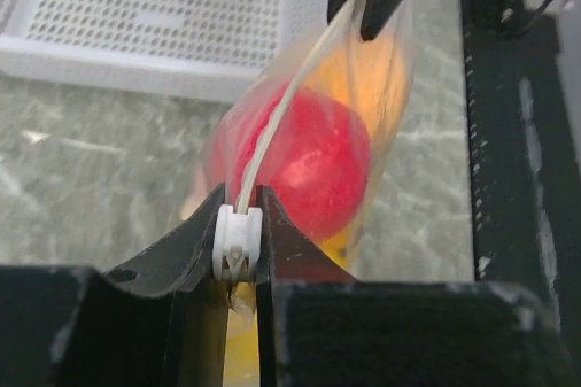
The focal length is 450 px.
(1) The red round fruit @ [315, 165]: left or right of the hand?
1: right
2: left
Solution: 1
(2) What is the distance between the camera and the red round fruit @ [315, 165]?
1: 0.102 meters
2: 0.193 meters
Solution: 2
